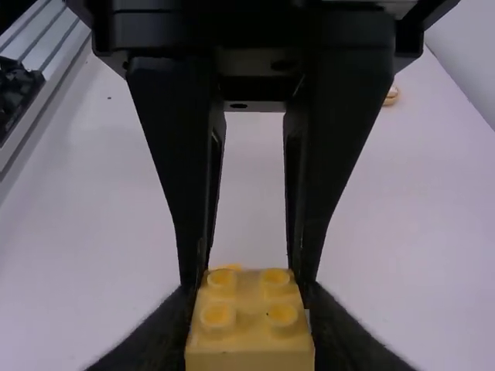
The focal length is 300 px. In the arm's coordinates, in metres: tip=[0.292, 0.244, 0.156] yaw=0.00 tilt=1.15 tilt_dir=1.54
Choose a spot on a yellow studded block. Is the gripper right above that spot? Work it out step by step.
Yellow studded block: at (250, 325)
Spot straight below the gripper: (250, 300)
Error right in the image ≈ -0.001 m
Error up in the image ≈ -0.011 m
Image right, in the arm's axes = (cos(yaw), sin(yaw)) = (cos(0.00), sin(0.00)) = (1.000, 0.000)
Image up, in the arm's axes = (-sin(yaw), cos(yaw)) = (0.000, 1.000)
Move = error right × image right + error up × image up = -0.001 × (1.000, 0.000) + (-0.011) × (0.000, 1.000) = (-0.001, -0.011) m
Target = tip + move = (0.292, 0.244) + (-0.001, -0.011) = (0.291, 0.233) m
Length of the move = √((-0.001)² + (-0.011)²) = 0.011 m
Lined up (within 0.02 m)? 0.011 < 0.02, so yes
